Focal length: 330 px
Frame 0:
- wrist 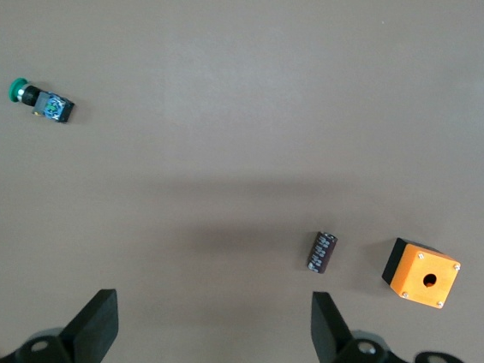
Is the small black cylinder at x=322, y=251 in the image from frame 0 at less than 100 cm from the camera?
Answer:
Yes
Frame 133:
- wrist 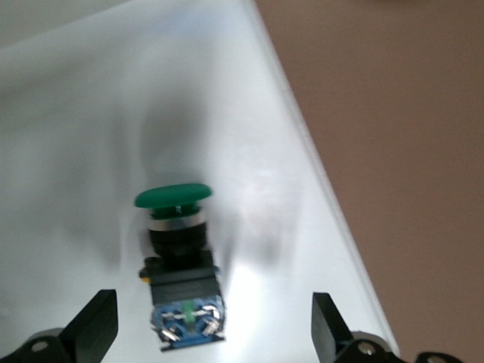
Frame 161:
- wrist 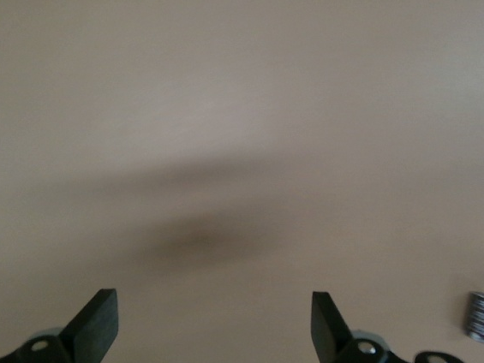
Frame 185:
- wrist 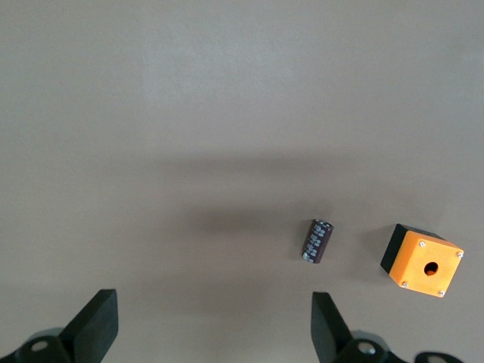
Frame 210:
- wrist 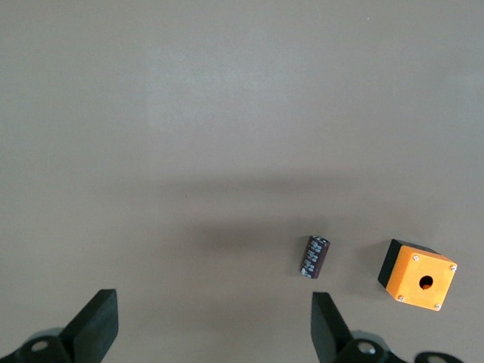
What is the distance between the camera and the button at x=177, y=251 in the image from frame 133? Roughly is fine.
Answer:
18 cm
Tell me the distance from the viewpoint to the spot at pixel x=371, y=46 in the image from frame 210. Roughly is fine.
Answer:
49 cm
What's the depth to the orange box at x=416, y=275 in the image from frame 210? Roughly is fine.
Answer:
48 cm
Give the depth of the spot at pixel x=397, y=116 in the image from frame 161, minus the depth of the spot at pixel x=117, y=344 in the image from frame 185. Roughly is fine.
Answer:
-13 cm
